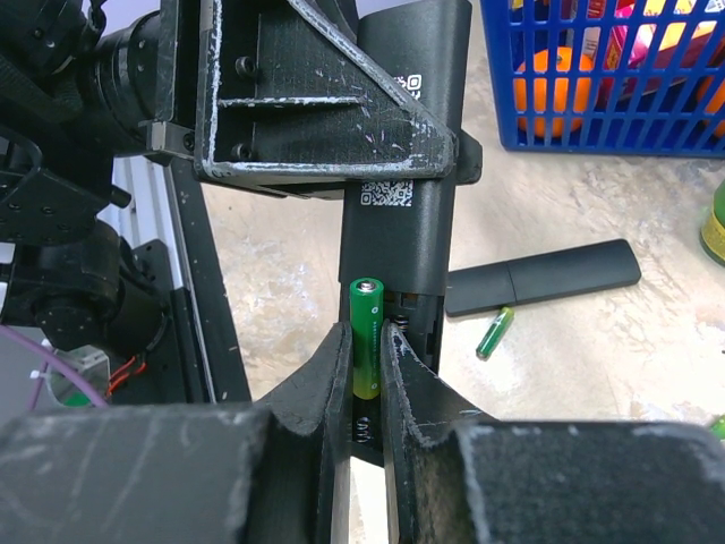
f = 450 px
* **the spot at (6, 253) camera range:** 28.3 centimeters
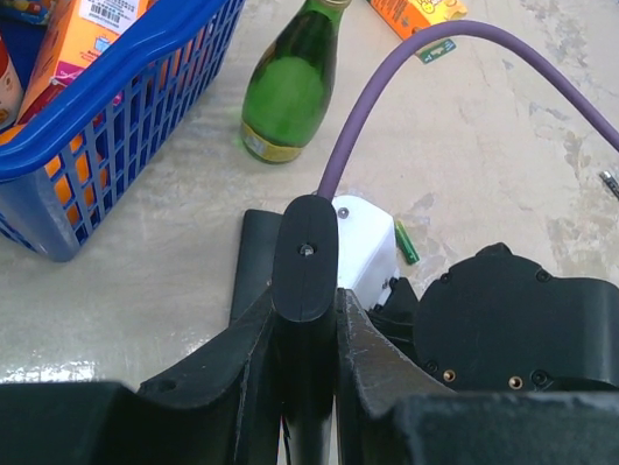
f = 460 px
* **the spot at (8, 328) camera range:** 31.6 centimeters
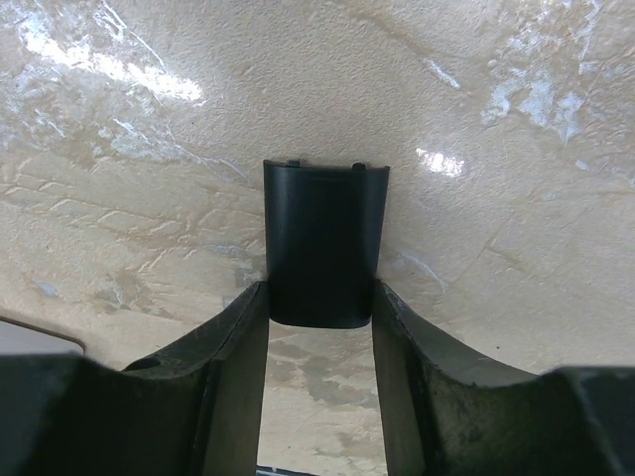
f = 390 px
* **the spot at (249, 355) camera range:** 11.6 centimeters
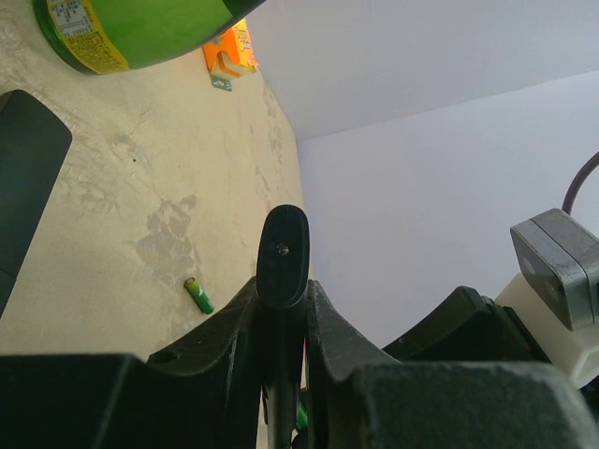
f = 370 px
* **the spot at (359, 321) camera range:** 84.9 centimeters
